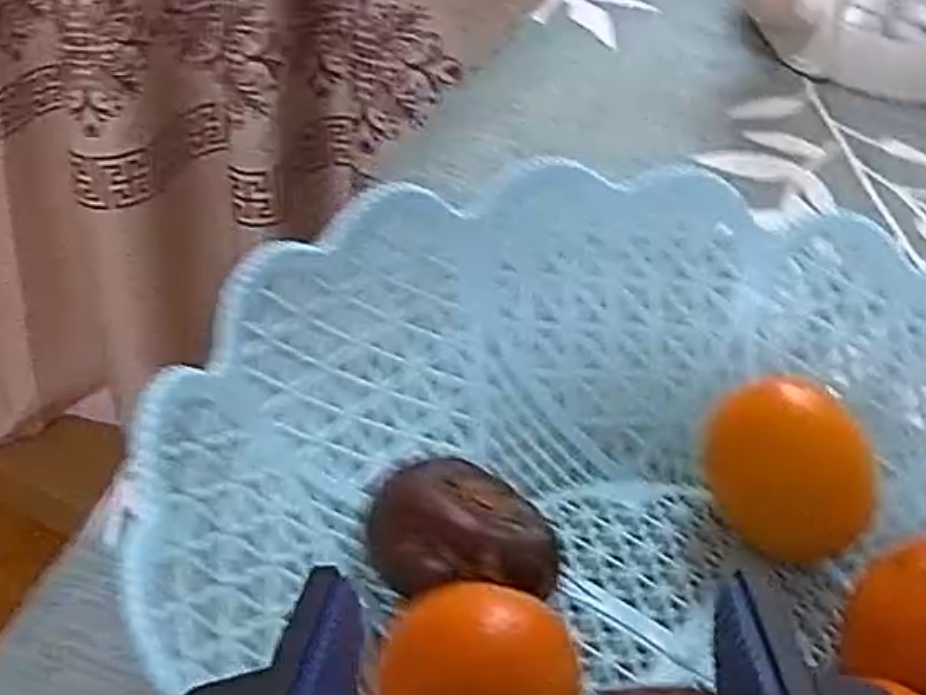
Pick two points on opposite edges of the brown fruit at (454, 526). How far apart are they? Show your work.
True span ~ 3.5 cm
Endpoints: (365, 525), (550, 528)
Apparent span = sqrt((550 - 365)**2 + (528 - 525)**2) = 185 px
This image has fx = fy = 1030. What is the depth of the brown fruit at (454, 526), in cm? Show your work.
Depth = focal length * true span / apparent span = 1030 * 3.5 / 185 = 19.5 cm
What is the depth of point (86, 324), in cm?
106.4
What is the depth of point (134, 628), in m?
0.13
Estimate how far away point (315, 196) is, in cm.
82.4
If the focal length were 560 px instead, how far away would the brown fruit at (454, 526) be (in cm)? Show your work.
Depth = focal length * true span / apparent span = 560 * 3.5 / 185 = 10.6 cm
